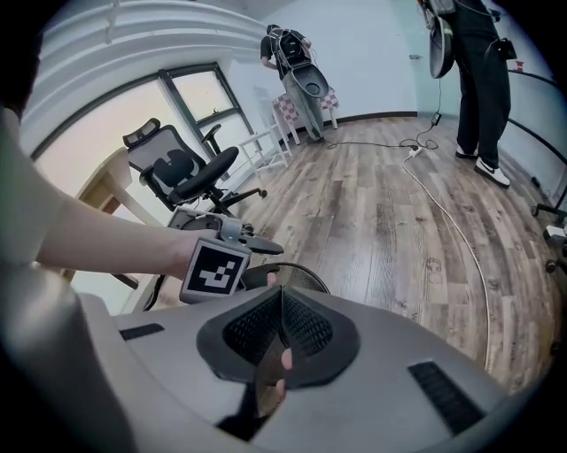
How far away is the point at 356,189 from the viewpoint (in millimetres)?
736

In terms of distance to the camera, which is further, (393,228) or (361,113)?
(361,113)

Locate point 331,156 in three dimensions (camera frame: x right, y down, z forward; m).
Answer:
(0.462, -0.660, 1.180)

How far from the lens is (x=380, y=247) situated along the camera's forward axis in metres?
0.46

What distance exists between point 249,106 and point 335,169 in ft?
5.99

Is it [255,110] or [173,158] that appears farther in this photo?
[255,110]

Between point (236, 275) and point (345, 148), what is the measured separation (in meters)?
1.51

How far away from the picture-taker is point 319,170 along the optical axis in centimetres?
107.0

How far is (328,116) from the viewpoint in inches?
81.19

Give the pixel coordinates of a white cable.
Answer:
(443,212)

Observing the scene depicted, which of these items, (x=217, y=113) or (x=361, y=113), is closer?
(x=217, y=113)

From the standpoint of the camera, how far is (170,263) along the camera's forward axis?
0.385ft

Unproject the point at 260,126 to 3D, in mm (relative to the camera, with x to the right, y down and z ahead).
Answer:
(-392, -1588, 1894)

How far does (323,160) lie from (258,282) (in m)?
1.27

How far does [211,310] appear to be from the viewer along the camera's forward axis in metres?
0.06

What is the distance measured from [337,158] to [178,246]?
1.29 meters

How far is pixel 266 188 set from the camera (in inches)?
47.23

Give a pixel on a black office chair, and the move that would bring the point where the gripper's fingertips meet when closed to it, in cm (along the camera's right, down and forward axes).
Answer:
[181, 172], offset (-81.0, -46.8, 76.9)

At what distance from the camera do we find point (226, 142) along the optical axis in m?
1.64
